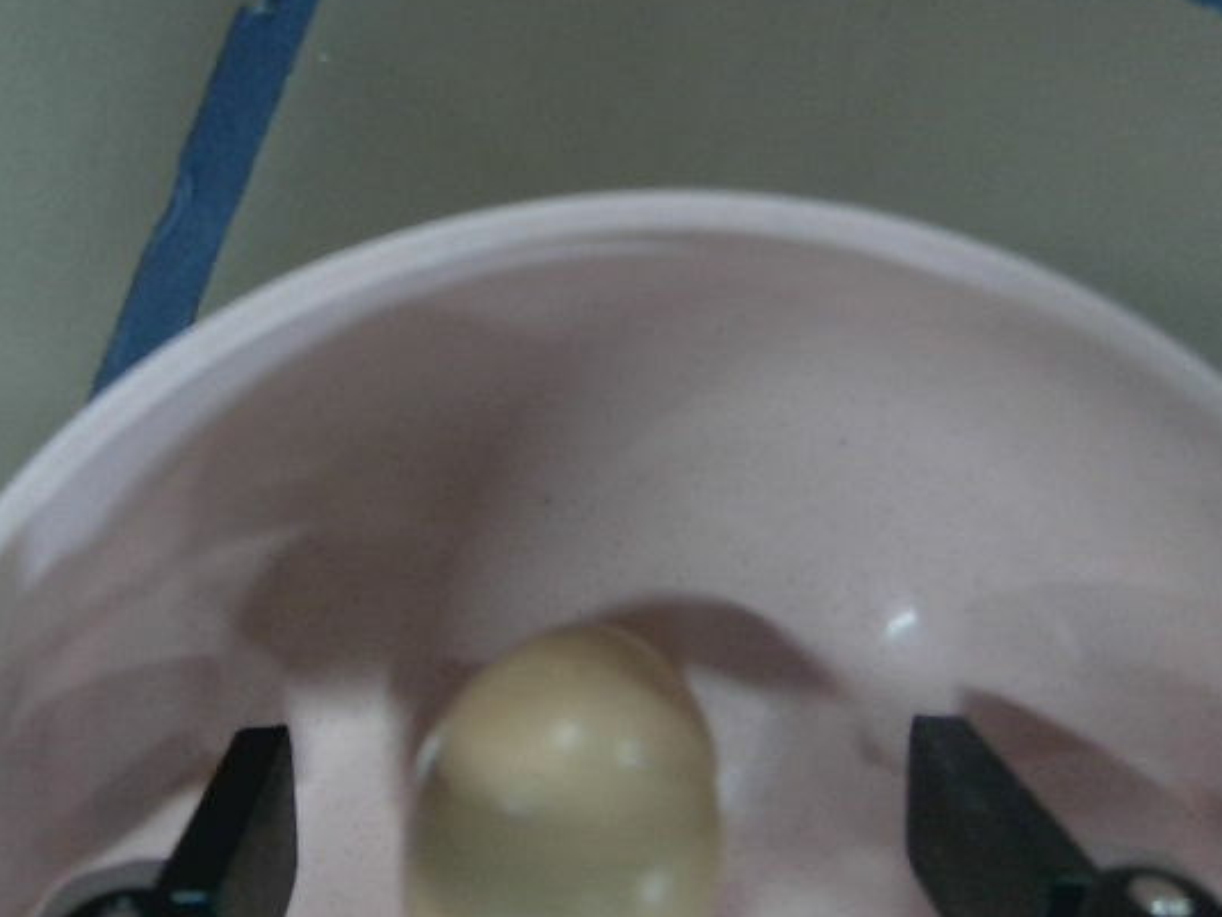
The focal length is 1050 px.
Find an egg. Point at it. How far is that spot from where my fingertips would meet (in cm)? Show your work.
Where the fingertips would meet: at (596, 753), depth ≈ 16.0 cm
Egg: at (566, 772), depth ≈ 14.3 cm
Ahead = object depth - fingertip depth = 14.3 - 16.0 = -1.7 cm
Right of the fingertips ≈ -0.5 cm
Down from the fingertips ≈ -0.4 cm
Total distance = √(ahead² + right² + down²) = √((-1.7)² + (-0.5)² + (-0.4)²) = 1.8 cm
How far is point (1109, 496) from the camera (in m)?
0.15
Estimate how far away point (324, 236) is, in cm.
15.4
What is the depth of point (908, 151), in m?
0.16
